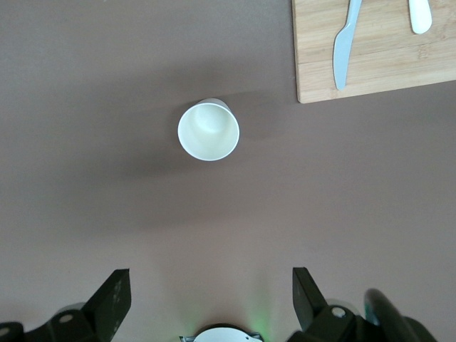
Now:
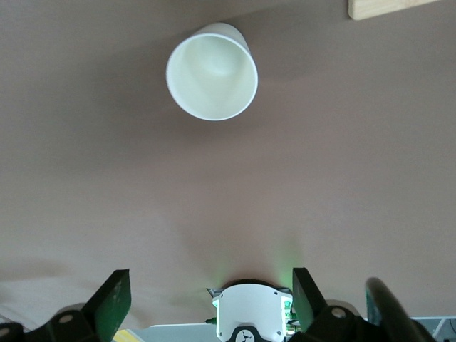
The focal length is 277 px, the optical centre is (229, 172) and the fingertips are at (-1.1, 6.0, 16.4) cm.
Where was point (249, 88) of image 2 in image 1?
[233, 139]
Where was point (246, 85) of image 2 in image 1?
[231, 138]
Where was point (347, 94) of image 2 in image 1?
[300, 151]
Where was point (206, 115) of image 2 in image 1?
[201, 156]
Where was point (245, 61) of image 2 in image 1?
[231, 123]
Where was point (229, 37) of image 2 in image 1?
[222, 106]
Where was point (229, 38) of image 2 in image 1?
[222, 106]
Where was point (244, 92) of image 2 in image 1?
[229, 142]
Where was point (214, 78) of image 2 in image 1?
[207, 133]
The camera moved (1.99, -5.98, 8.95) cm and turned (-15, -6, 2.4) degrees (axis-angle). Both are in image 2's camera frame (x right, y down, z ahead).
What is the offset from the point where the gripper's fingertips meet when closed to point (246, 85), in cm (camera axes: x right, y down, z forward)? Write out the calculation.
Same point in image 1: (231, 138)
Lens distortion: small
Without the rotation = (231, 138) rotated by (15, 6, -2.4) degrees = (258, 59)
Shift in y = 59 - 85 = -26 px
Pixels from centre = 59 - 172 = -113 px
Depth = (focal length · move down - pixels from centre · move ahead) / shift = (277 · (-5.98) - (-113) · 8.95) / (-26) = (-1656.46 - (-1011.35)) / (-26) = -645.11 / (-26) = 24.8 cm
Right of the camera = (x - centre x) · depth / focal length = (246 - 229) · 24.8 / 277 = 1.5 cm
Down from the camera = (y - centre y) · depth / focal length = (85 - 172) · 24.8 / 277 = -7.8 cm
From the fingertips = (right, down, depth) - fingertips = (1.5, -7.8, 24.8) - (-1.1, 6.0, 16.4) = (2.6, -13.8, 8.4) cm
If I closed now, would that point be between the fingertips? no
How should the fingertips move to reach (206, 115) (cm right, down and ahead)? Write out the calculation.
Same point in image 1: (201, 156)
Lens distortion: small
Without the rotation = (201, 156) rotated by (15, 6, -2.4) degrees = (227, 81)
Shift in y = 81 - 115 = -34 px
Pixels from centre = 81 - 172 = -91 px
Depth = (focal length · move down - pixels from centre · move ahead) / shift = (277 · (-5.98) - (-91) · 8.95) / (-34) = (-1656.46 - (-814.45)) / (-34) = -842.01 / (-34) = 24.8 cm
Right of the camera = (x - centre x) · depth / focal length = (206 - 229) · 24.8 / 277 = -2.1 cm
Down from the camera = (y - centre y) · depth / focal length = (115 - 172) · 24.8 / 277 = -5.1 cm
From the fingertips = (right, down, depth) - fingertips = (-2.1, -5.1, 24.8) - (-1.1, 6.0, 16.4) = (-1.0, -11.1, 8.4) cm
If I closed now, would that point be between the fingertips? no
